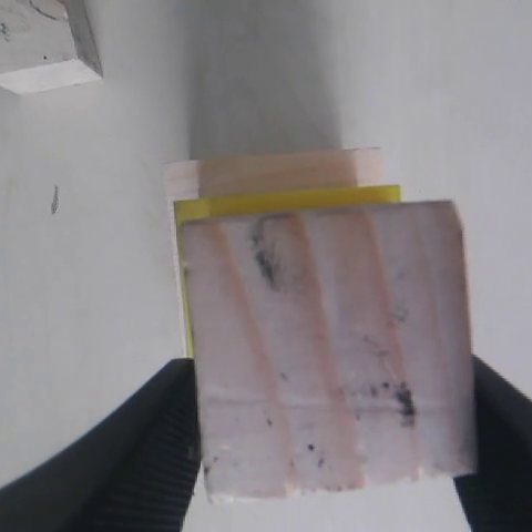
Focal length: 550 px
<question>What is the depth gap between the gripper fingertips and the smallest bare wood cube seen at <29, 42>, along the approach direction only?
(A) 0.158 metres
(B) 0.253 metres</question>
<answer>A</answer>
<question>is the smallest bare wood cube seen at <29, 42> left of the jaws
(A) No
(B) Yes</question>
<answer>B</answer>
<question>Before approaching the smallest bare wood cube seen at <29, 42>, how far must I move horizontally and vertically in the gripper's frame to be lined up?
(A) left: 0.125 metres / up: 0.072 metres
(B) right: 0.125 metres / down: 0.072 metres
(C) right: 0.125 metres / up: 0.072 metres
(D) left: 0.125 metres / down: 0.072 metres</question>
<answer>A</answer>
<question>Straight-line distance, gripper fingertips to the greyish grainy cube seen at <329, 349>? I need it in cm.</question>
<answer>2.3 centimetres</answer>
